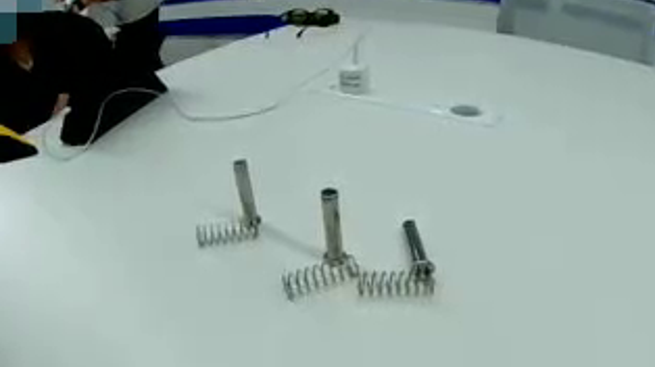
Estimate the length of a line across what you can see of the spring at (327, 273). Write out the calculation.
Physical size ≈ 5.4 cm
Edge pixels: (284, 288), (355, 264)
Size in the image = √((355 − 284)² + (288 − 264)²) = 75 px
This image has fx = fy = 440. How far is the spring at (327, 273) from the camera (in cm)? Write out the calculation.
Depth = focal length × physical size ÷ size in the image = 440 × 5.4 ÷ 75 = 31.7 cm
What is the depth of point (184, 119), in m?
0.602
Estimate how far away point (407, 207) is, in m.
0.374
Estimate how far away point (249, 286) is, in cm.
30.6
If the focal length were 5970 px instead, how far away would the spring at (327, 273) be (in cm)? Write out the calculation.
Depth = focal length × physical size ÷ size in the image = 5970 × 5.4 ÷ 75 = 429.8 cm
